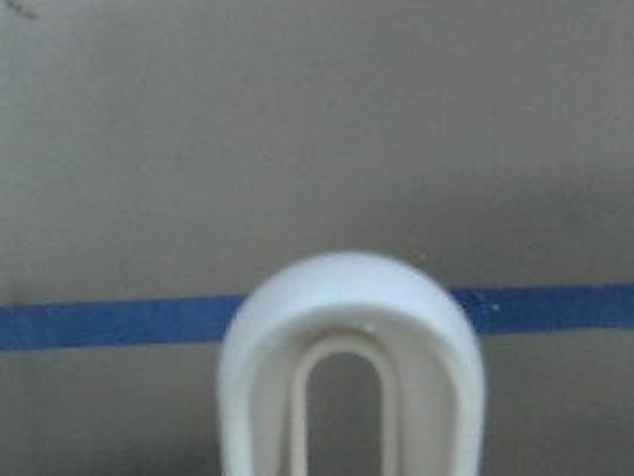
Is the spot at x=450, y=351 nearer the camera than the spot at x=218, y=322, or is it the reverse? The spot at x=450, y=351.
How far does the spot at x=576, y=474 lie from the point of view of this shot in centimeters? No need to be exact. Roughly 22cm.
Give me the depth of the spot at x=604, y=64. [centimeters] No need to be exact. Roughly 21cm.
What is the depth value of the spot at x=417, y=46 in centimeters? No need to be exact. Roughly 21cm.
How far back from the lens is the spot at x=587, y=227 in centimeters? No need to be exact. Roughly 21cm.
Estimate, in the real 3D scene, the distance from the spot at x=604, y=64 to the spot at x=576, y=474. [centimeters] No need to be exact. Roughly 8cm.
distance camera the spot at x=287, y=42
[centimeters] No need to be exact. Roughly 21cm.
